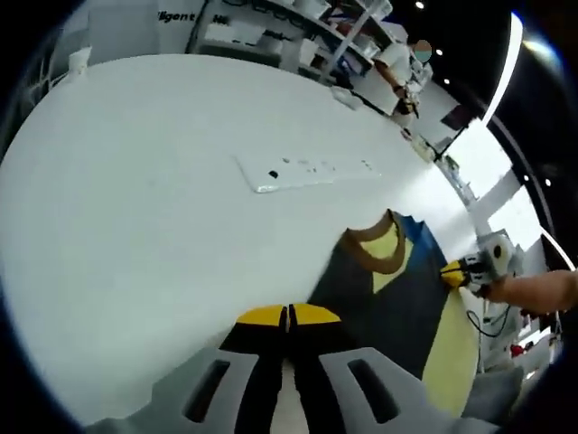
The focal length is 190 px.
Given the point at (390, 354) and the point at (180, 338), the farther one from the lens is the point at (390, 354).
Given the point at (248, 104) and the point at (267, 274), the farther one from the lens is the point at (248, 104).
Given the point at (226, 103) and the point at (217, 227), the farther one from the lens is the point at (226, 103).
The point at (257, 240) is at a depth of 0.15 m.
